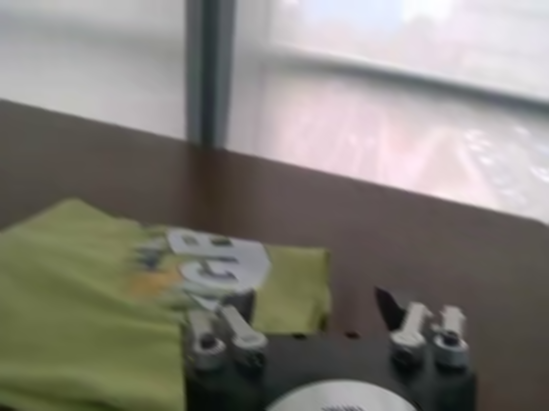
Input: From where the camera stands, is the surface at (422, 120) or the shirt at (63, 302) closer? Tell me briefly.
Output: It looks like the shirt at (63, 302) is nearer.
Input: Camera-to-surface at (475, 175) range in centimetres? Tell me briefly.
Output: 71.4 centimeters from the camera.
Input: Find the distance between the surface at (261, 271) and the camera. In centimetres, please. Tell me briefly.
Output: That's 38.2 centimeters.
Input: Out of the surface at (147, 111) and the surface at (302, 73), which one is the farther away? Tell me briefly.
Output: The surface at (147, 111) is deeper.
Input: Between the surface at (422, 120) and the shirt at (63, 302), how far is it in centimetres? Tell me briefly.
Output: Straight line: 65.6 centimeters.
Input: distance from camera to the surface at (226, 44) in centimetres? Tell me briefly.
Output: The camera is 75.8 centimeters from the surface at (226, 44).
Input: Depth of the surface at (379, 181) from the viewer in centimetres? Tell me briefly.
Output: 77.3 centimeters or so.
